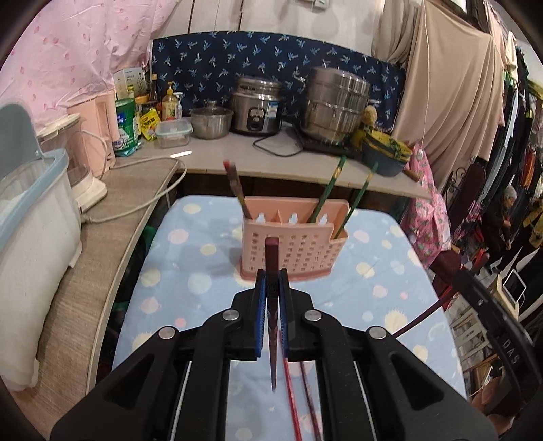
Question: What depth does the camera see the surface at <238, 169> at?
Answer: 62.5 centimeters

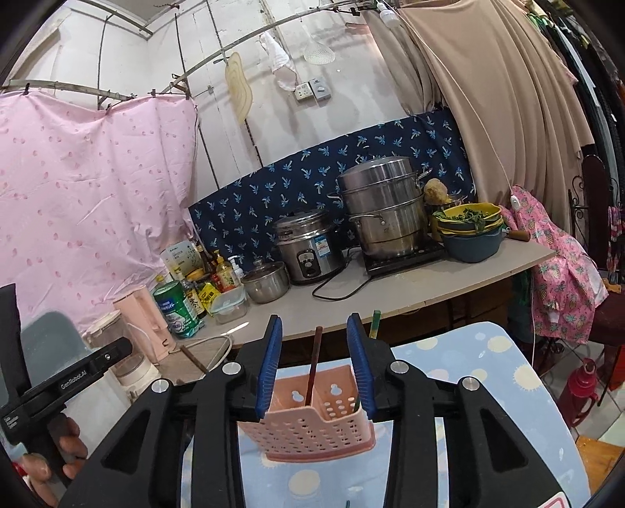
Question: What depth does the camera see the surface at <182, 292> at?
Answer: 81.1 centimeters

